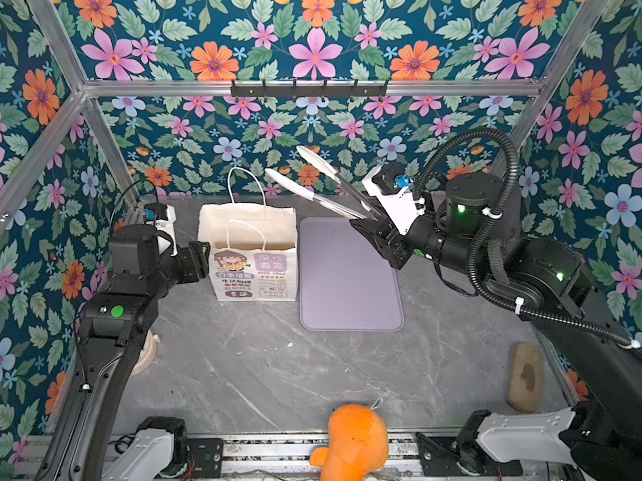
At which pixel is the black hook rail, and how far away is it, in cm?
(262, 90), 93.4 cm
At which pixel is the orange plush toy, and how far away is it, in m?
(359, 444), 0.695 m
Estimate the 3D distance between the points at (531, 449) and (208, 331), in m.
0.70
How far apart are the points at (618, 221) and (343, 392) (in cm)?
69.0
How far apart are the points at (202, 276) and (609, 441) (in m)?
0.60
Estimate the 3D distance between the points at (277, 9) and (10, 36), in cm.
55.2
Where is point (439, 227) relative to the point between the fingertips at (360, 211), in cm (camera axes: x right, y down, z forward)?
7.8, 2.6, -11.7
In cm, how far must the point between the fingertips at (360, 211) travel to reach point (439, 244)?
15.4
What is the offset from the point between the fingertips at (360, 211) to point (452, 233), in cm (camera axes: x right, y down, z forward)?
7.6, 3.3, -15.7
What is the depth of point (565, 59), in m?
0.87
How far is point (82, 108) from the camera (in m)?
0.94
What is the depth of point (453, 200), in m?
0.40
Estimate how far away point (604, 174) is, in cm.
79.2
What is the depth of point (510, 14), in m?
0.82
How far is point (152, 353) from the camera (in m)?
0.88
